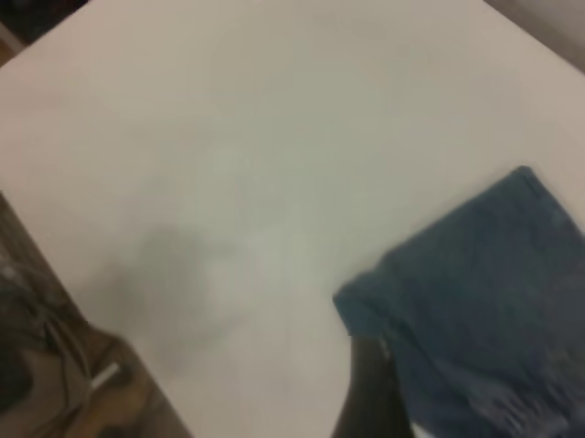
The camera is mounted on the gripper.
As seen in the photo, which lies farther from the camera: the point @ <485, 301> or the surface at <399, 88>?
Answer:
the surface at <399, 88>
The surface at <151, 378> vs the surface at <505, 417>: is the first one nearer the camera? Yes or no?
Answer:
no
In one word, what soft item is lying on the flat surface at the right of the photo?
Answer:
Cloth
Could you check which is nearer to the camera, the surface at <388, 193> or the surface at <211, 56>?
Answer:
the surface at <388, 193>
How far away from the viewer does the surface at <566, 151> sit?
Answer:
23.1 inches
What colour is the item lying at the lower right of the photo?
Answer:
Dark blue-grey
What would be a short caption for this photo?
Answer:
Dark cloth on a white surface
